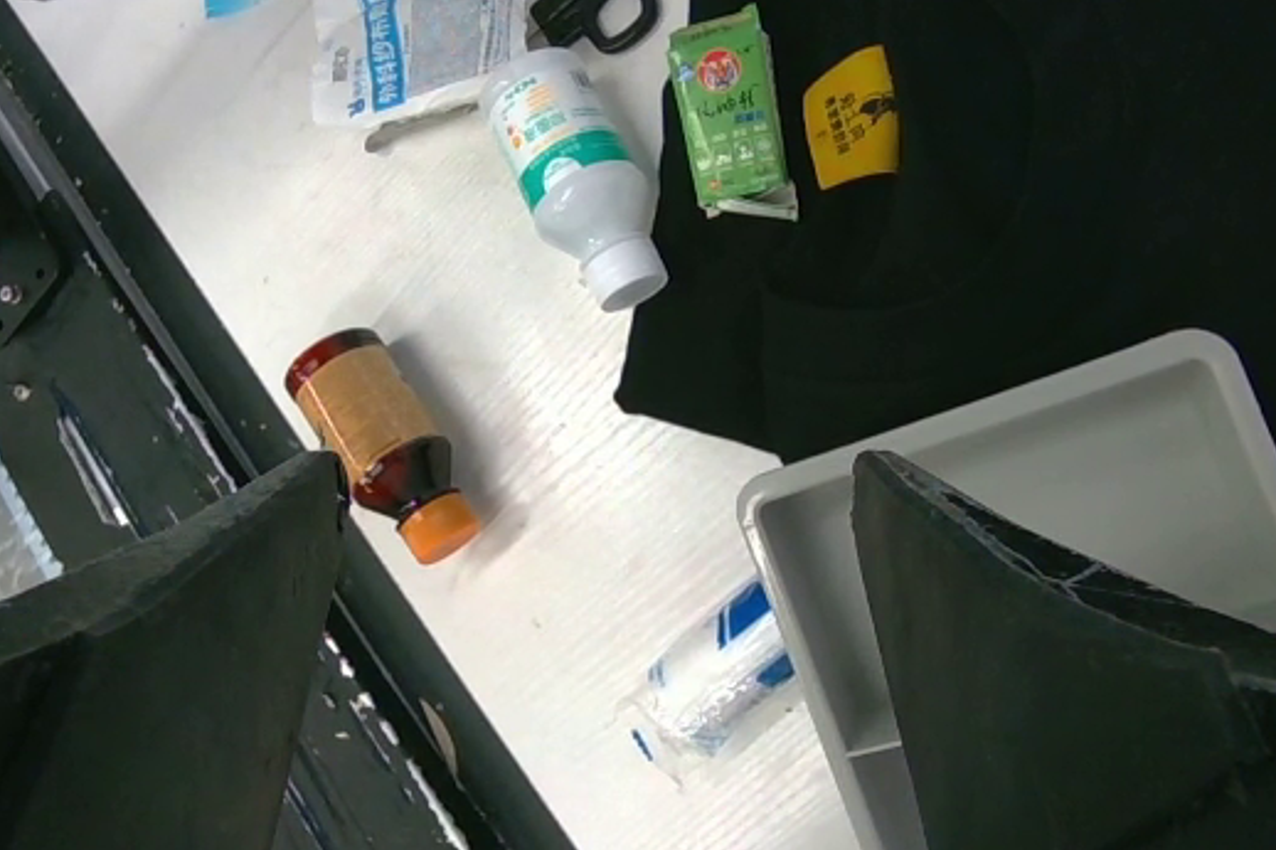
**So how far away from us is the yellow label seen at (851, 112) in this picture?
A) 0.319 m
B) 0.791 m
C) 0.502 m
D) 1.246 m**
A

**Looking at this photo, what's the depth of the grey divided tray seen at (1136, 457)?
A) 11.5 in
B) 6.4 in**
A

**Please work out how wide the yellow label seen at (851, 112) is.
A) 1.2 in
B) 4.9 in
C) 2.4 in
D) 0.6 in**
A

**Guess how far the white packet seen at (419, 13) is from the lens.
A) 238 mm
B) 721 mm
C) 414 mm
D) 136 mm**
C

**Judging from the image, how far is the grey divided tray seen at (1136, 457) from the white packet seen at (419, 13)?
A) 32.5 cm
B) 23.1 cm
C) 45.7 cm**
A

